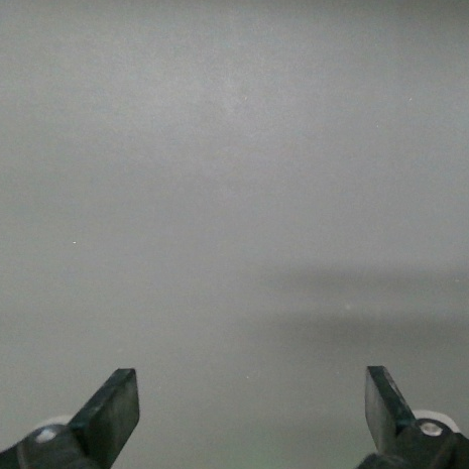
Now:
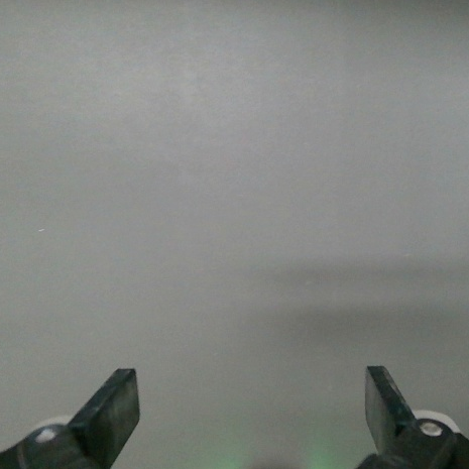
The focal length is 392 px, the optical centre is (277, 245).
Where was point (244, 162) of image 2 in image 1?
[286, 178]
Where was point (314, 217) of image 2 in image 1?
[358, 237]
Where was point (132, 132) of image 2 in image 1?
[170, 144]
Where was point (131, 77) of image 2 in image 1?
[172, 87]
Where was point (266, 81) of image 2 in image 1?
[313, 93]
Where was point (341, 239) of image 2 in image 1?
[386, 262]
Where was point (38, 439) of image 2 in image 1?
on the gripper
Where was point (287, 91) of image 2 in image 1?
[335, 103]
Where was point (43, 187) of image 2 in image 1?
[78, 198]
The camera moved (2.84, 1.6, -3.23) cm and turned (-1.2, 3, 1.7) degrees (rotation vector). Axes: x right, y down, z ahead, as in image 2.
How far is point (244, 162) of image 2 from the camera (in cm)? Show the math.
Same point in image 1: (286, 178)
Lens distortion: small
Corrected for the turn = (286, 178) rotated by (1.2, -3, -1.7) degrees = (263, 170)
Shift in x = 263 − 244 = 19 px
Pixels from centre = 263 − 277 = -14 px
Depth = (focal length × move right − pixels from centre × move ahead) / shift = (392 × 2.84 − (-14) × (-3.23)) / 19 = (1113.28 − 45.22) / 19 = 1068.06 / 19 = 56.2 cm
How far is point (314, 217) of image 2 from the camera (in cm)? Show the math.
Same point in image 1: (358, 237)
Lens distortion: small
Corrected for the turn = (358, 237) rotated by (1.2, -3, -1.7) degrees = (336, 227)
Shift in x = 336 − 314 = 22 px
Pixels from centre = 336 − 277 = 59 px
Depth = (focal length × move right − pixels from centre × move ahead) / shift = (392 × 2.84 − 59 × (-3.23)) / 22 = (1113.28 − (-190.57)) / 22 = 1303.85 / 22 = 59.3 cm
